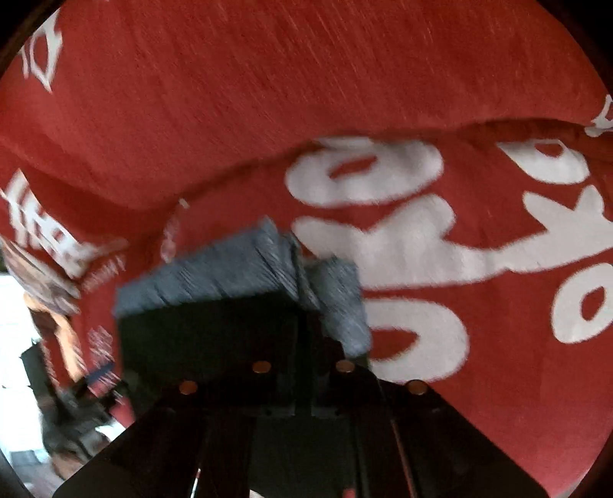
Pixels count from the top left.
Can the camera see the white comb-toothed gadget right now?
No
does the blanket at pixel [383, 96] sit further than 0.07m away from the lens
Yes
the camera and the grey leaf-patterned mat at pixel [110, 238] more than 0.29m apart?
I can't see the grey leaf-patterned mat here.
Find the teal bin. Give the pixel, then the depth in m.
I don't see a teal bin.
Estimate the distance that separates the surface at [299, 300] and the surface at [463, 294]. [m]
0.112m
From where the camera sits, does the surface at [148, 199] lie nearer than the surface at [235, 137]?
No
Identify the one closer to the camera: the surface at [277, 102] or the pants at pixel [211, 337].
The surface at [277, 102]
